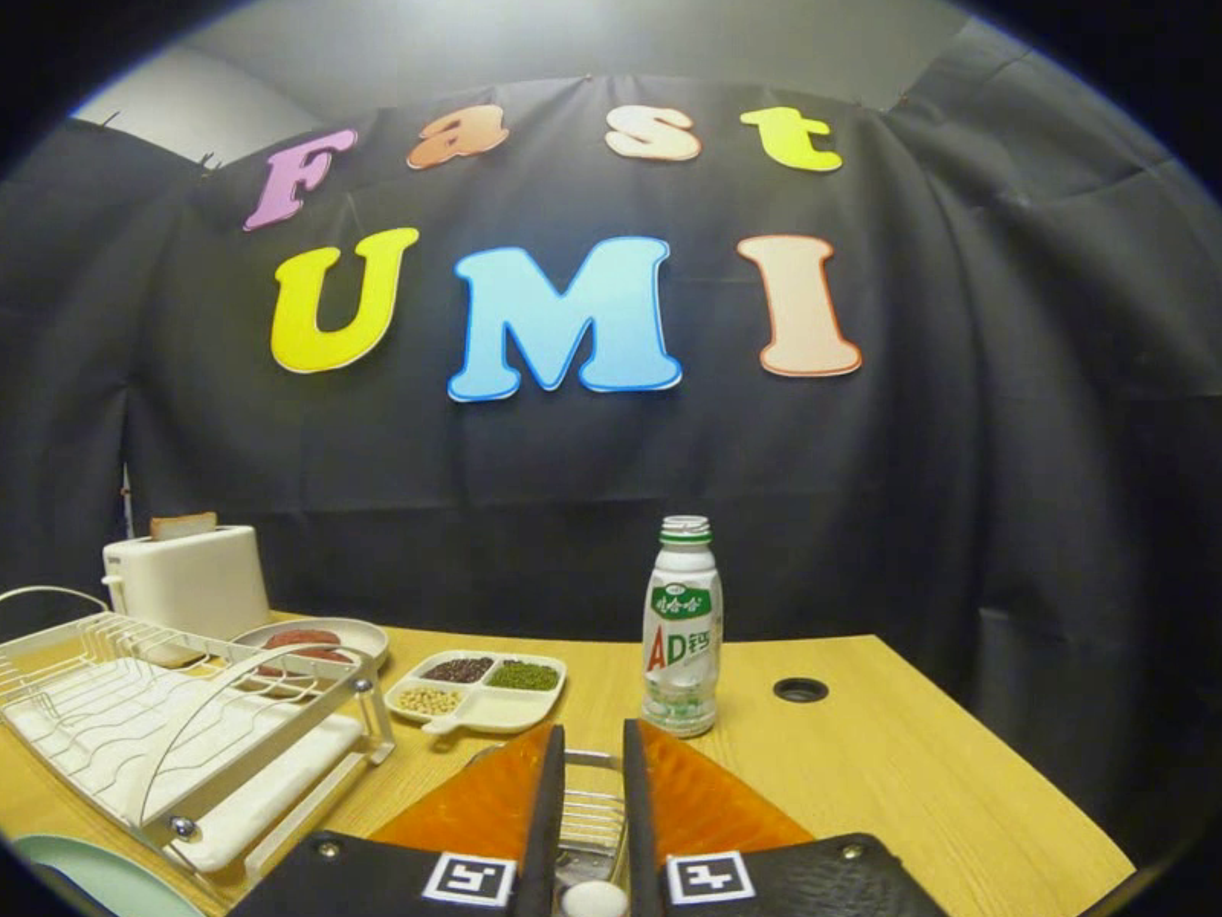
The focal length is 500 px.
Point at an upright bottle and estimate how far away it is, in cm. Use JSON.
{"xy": [682, 625], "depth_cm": 35.1}
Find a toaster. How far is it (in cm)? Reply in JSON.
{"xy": [185, 575], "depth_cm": 41.8}
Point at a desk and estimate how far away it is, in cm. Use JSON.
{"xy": [898, 771], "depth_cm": 27.7}
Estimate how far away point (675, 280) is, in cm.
67.3
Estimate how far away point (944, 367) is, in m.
0.62
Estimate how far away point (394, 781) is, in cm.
29.4
